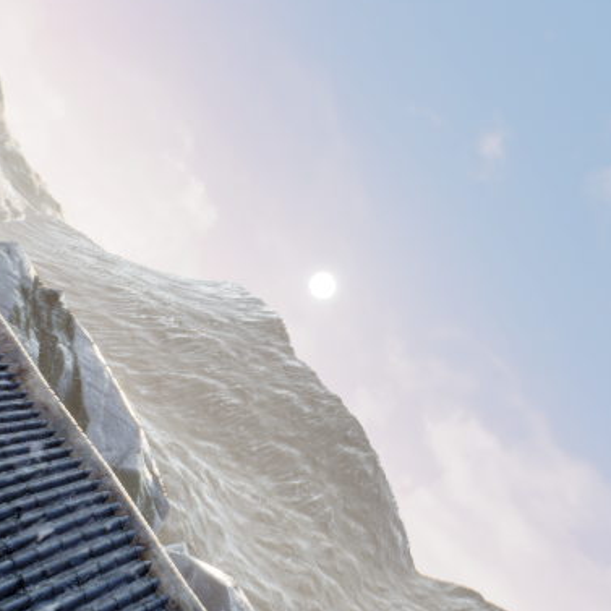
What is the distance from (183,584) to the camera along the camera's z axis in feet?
15.8

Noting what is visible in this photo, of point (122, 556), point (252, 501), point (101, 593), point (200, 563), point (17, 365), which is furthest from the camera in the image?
point (252, 501)

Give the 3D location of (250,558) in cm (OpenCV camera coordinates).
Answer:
(-596, 2794, 5542)

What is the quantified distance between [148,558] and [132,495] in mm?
19304

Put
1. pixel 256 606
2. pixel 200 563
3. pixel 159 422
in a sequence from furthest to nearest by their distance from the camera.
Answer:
pixel 159 422 > pixel 256 606 > pixel 200 563

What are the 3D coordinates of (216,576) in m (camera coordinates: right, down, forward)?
(-4.36, 13.44, 24.96)

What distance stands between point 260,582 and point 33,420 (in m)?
50.1

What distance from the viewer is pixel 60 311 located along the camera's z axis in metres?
24.4

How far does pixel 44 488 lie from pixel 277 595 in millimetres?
52308

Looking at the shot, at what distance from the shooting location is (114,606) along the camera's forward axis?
449 cm

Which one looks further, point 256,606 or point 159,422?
point 159,422

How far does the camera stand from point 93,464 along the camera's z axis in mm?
5739

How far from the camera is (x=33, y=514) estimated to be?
16.3 feet

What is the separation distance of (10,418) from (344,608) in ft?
237

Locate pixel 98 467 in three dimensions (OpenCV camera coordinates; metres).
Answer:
(-2.26, 1.80, 5.71)

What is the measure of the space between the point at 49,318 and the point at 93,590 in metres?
21.4

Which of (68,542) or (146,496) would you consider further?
(146,496)

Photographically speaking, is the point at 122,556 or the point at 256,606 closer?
the point at 122,556

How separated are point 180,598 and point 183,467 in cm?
5540

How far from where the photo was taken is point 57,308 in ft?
80.0

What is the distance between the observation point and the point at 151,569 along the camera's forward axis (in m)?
4.93

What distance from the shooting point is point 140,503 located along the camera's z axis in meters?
23.1

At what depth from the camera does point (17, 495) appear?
510 centimetres
